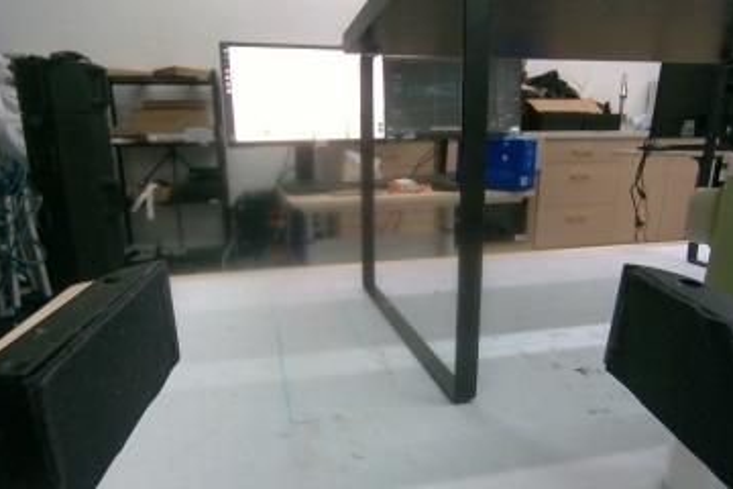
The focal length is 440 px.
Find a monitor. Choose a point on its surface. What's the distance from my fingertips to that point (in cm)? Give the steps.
Where the fingertips would meet: at (382, 274), depth ≈ 11.4 cm
Monitor: at (292, 82), depth ≈ 160.2 cm
Ahead = object depth − fingertip depth = 160.2 − 11.4 = 148.8 cm
Right of the fingertips ≈ -20.1 cm
Down from the fingertips ≈ -59.8 cm
Total distance = √(ahead² + right² + down²) = √(148.8² + (-20.1)² + (-59.8)²) = 161.6 cm
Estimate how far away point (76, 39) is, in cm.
267.2
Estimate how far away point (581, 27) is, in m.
0.290
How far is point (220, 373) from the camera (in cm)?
26.6
